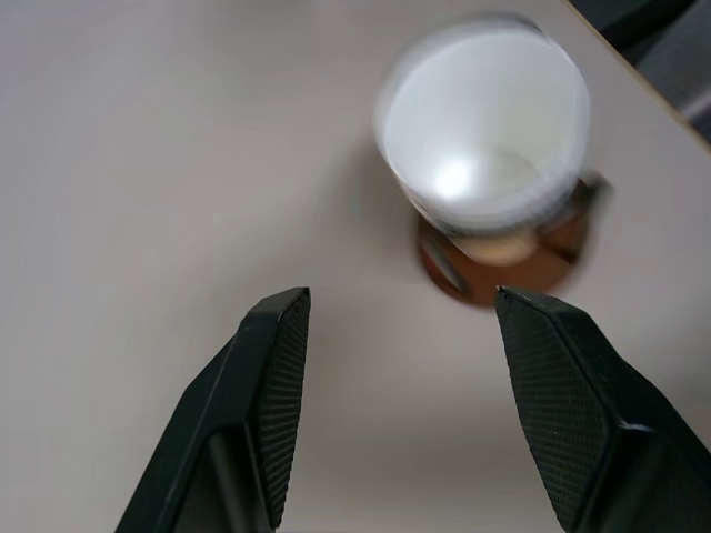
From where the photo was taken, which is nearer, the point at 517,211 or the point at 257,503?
the point at 257,503

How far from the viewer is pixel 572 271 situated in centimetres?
24.2

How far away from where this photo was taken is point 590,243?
24.5cm

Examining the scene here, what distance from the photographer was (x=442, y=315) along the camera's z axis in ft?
0.857

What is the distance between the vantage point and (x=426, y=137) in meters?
0.212

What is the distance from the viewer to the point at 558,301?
8.7 centimetres

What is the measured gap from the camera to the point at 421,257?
275 mm

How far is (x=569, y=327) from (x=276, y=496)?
5.5 centimetres

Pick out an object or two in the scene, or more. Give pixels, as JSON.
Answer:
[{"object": "cups", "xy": [482, 121]}]

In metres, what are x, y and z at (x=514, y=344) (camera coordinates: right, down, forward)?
(0.034, 0.017, 0.095)

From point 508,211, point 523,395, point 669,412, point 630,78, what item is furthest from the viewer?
point 630,78

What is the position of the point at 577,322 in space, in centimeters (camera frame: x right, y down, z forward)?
(3.7, 0.9, 7.4)

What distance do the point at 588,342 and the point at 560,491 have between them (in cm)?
2.6

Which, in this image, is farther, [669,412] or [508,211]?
[508,211]

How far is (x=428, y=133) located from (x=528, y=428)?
158 millimetres

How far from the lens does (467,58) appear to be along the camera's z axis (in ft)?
0.625

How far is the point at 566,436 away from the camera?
7.0cm

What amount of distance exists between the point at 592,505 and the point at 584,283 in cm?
20.2
